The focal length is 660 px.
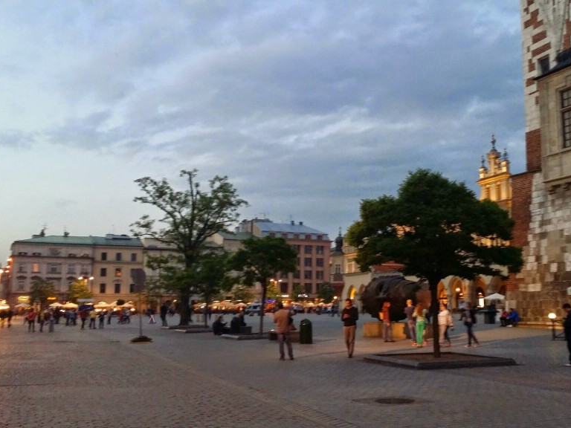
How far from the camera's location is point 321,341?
89.2ft

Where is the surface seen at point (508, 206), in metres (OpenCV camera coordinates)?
(22.57, -0.79, 66.20)

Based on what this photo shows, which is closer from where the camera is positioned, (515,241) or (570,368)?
(570,368)

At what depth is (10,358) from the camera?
20.0 m

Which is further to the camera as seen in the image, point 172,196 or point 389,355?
point 172,196

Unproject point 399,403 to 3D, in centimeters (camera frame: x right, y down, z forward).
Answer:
(185, 307, 1067)

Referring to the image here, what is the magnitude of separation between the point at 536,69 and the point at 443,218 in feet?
62.3

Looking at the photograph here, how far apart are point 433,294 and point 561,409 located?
8226mm

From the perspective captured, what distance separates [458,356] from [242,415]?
9.53m

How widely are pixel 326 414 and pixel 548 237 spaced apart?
24.2m

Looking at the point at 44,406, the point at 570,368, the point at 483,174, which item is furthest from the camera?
the point at 483,174

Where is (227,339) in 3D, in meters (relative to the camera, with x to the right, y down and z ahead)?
(-2.57, 5.63, 29.60)

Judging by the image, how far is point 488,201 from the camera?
19.3 meters

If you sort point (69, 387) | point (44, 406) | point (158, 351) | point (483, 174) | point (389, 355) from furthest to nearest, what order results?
point (483, 174), point (158, 351), point (389, 355), point (69, 387), point (44, 406)

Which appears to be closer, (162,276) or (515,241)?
(515,241)

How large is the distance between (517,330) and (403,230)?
1548 cm

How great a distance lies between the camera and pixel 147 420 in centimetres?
938

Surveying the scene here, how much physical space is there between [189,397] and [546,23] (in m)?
27.8

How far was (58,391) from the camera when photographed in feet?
40.4

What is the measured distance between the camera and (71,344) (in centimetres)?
2737

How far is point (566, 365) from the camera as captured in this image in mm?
15984

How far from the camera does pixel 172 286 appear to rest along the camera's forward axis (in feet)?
131

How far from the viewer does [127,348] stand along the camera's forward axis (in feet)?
81.0
